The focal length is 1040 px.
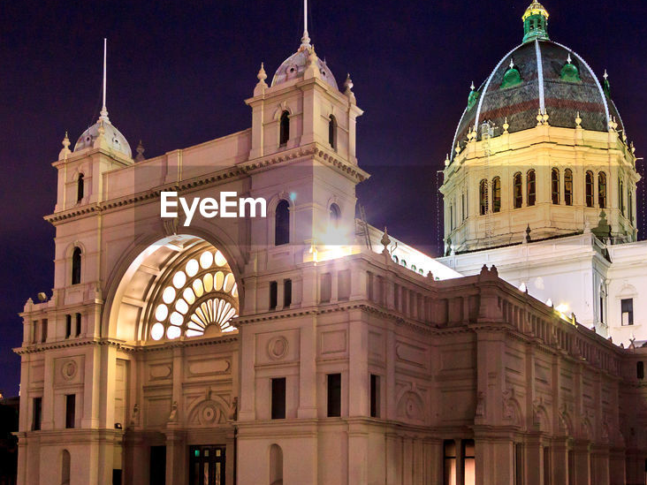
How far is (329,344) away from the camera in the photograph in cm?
4329

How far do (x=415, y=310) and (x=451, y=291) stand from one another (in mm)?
2455

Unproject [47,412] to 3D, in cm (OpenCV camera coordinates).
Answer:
(-1444, 886, 5422)

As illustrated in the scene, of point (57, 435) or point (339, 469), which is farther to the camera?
point (57, 435)

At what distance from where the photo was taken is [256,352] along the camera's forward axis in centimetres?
4550

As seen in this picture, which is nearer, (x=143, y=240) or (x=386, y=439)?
(x=386, y=439)

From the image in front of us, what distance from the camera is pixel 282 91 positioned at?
47532mm

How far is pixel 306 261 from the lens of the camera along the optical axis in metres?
44.8

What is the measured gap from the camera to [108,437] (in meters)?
52.2

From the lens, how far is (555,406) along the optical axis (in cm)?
5430

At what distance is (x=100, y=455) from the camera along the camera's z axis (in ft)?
170

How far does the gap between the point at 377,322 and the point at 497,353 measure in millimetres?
6457

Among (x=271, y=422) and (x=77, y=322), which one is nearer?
(x=271, y=422)

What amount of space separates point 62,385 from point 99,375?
8.80 feet

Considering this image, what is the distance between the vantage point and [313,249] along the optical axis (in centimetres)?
4463

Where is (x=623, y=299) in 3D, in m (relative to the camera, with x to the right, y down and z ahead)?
(22.29, 4.19, 77.64)

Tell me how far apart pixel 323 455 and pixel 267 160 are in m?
13.5

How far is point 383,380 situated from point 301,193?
8938 mm

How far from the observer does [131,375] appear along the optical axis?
54.5 m

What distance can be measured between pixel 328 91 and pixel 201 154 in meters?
7.74

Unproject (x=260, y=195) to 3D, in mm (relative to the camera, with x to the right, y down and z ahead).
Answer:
(-2914, -2158, 47594)
